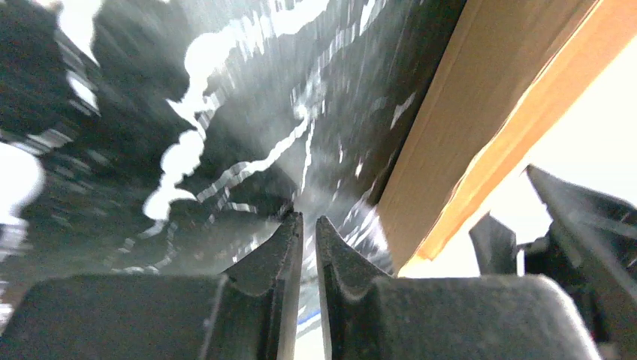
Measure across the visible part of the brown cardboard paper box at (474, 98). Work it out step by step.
True size ≈ 5.0 cm
Edges: (439, 68), (530, 146)
Apparent size = √((530 - 439)² + (146 - 68)²) = 120 px
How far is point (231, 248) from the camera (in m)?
0.130
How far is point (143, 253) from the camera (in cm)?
9.7
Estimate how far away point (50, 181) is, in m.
0.063
